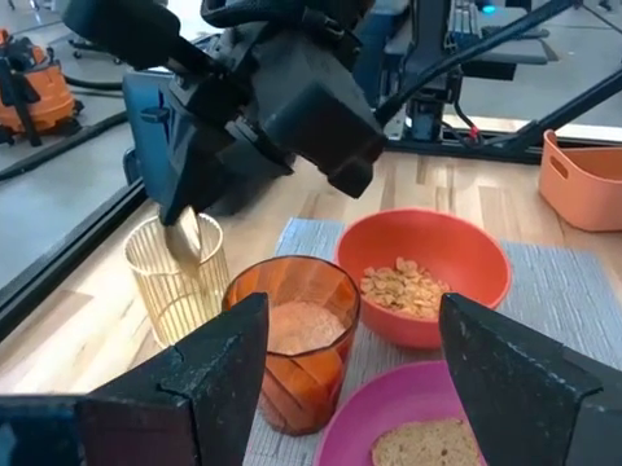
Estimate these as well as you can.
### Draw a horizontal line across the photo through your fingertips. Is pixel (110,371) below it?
yes

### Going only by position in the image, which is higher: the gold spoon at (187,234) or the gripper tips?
the gold spoon at (187,234)

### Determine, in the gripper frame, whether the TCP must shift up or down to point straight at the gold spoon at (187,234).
down

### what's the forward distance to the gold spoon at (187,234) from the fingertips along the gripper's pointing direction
15.0 cm

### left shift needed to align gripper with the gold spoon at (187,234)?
yes

